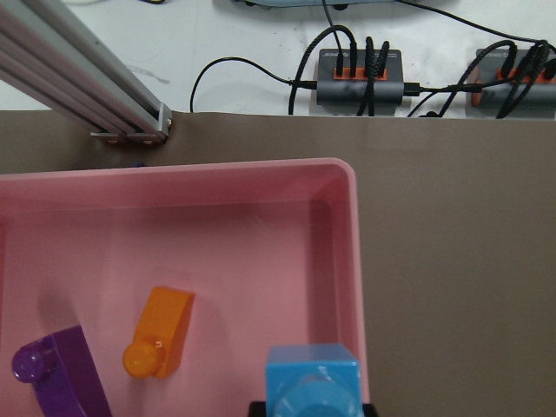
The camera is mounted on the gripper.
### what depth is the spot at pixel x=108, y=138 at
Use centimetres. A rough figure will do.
Approximately 36 centimetres.

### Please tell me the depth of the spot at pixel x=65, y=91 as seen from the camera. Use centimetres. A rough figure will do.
Approximately 27 centimetres.

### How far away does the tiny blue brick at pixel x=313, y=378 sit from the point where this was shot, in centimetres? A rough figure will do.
Approximately 14 centimetres.

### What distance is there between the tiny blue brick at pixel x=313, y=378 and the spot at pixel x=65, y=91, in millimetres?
Approximately 244 millimetres.

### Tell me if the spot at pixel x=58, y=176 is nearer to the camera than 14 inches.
Yes.

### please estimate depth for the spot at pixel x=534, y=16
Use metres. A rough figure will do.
Approximately 0.46 metres.

